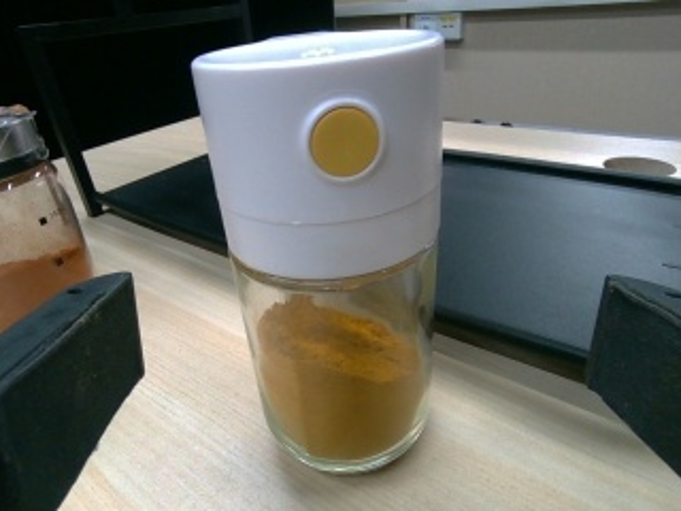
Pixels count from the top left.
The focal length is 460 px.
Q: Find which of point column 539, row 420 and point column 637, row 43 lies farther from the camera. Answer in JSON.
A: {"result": "point column 637, row 43"}
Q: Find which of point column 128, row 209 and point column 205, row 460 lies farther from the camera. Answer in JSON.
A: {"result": "point column 128, row 209"}
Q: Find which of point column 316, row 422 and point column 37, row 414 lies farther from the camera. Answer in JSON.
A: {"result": "point column 316, row 422"}
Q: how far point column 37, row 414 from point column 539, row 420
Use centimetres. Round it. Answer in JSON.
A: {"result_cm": 16}
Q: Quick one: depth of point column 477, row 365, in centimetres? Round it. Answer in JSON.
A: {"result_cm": 20}
